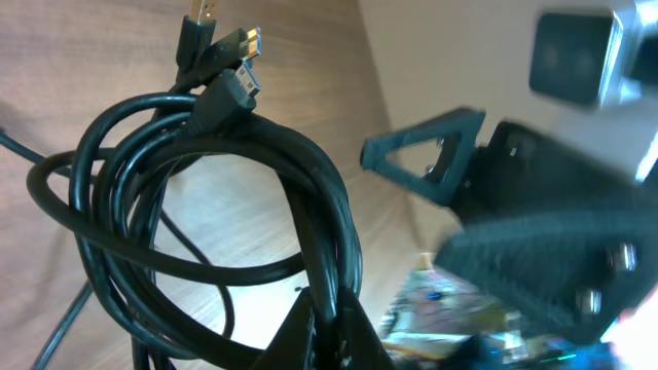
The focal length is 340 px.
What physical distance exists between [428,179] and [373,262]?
460 millimetres

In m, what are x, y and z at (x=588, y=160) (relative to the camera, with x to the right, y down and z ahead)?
(0.116, -0.011, 0.147)

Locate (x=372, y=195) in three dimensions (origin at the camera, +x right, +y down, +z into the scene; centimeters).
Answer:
(9.0, 2.0, 69.6)

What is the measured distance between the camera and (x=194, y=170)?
0.35 meters

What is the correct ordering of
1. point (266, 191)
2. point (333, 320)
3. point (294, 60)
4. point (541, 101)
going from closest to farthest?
point (333, 320) → point (266, 191) → point (294, 60) → point (541, 101)

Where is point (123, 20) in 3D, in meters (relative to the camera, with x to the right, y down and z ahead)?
(-0.194, -0.156, 0.310)

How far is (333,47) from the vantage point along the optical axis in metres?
0.65

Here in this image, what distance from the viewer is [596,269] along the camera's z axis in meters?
0.13

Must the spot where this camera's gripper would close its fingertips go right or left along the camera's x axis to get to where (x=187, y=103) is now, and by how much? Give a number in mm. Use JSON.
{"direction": "left", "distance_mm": 47}

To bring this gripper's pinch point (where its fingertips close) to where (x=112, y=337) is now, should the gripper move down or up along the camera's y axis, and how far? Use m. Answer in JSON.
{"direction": "down", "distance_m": 0.087}

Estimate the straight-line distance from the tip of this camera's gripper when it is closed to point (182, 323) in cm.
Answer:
4.2

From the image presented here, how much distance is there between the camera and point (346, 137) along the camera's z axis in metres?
0.64

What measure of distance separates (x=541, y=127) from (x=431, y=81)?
251 millimetres

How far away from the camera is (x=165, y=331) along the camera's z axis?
0.313ft

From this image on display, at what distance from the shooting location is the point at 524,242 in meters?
0.12

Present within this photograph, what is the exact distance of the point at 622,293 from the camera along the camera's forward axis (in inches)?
4.98

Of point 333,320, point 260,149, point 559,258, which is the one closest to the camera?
point 333,320

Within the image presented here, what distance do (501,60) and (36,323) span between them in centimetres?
80.4

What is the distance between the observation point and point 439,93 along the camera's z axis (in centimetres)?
76.4

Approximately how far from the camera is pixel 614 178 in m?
0.14

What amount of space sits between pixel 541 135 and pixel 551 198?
39 millimetres

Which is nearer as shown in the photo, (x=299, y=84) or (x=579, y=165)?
(x=579, y=165)

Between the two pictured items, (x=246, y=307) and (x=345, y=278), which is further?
(x=246, y=307)

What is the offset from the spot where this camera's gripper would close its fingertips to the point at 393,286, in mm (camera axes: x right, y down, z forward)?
(137, 181, 617)

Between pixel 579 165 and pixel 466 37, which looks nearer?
pixel 579 165

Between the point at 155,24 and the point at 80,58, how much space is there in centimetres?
9.0

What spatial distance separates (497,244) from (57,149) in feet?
0.99
